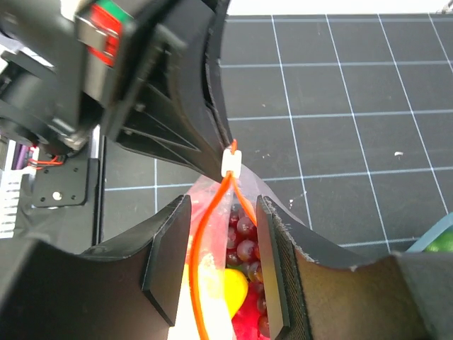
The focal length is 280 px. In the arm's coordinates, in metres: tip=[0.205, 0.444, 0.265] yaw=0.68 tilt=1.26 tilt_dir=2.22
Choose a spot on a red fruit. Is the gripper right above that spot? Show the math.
Red fruit: pixel (245, 254)
Going straight down, the gripper lands at: (209, 250)
Error right in the picture ≈ 0.037 m
Error up in the picture ≈ -0.012 m
Picture right, in the arm's axes = (cos(yaw), sin(yaw)) = (cos(0.68), sin(0.68)) = (0.778, 0.629)
Picture up, in the arm's axes = (-sin(yaw), cos(yaw)) = (-0.629, 0.778)
Move = error right · picture right + error up · picture up = 0.037 · (0.778, 0.629) + (-0.012) · (-0.629, 0.778) = (0.036, 0.014) m
New position = tip + move = (0.205, 0.444) + (0.036, 0.014) = (0.241, 0.458) m
Length of the move = √(0.036² + 0.014²) = 0.039 m
Lined up (within 0.02 m)? 0.039 ≥ 0.02, so no
